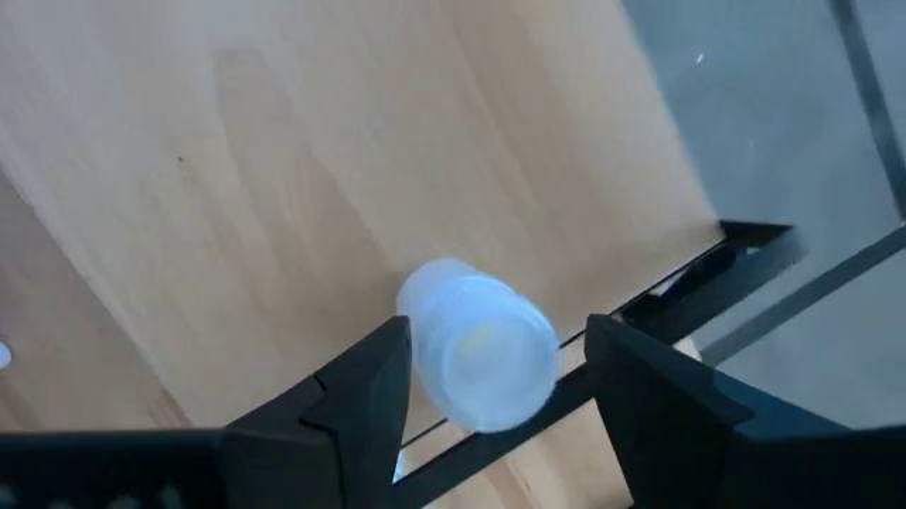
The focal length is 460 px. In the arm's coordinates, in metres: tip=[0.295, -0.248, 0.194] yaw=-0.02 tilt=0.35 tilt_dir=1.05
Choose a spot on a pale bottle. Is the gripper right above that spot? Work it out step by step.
Pale bottle: pixel (477, 344)
Going straight down, the gripper lands at: (506, 332)
Error right in the image ≈ -0.009 m
Error up in the image ≈ 0.000 m
Image right, in the arm's axes = (cos(yaw), sin(yaw)) = (cos(-0.02), sin(-0.02)) = (1.000, -0.020)
Image up, in the arm's axes = (-sin(yaw), cos(yaw)) = (0.020, 1.000)
Move = error right × image right + error up × image up = -0.009 × (1.000, -0.020) + 0.000 × (0.020, 1.000) = (-0.009, 0.000) m
Target = tip + move = (0.295, -0.248) + (-0.009, 0.000) = (0.286, -0.248) m
Distance to move = √((-0.009)² + 0.000²) = 0.009 m
Lined up (within 0.02 m)? 0.009 < 0.02, so yes
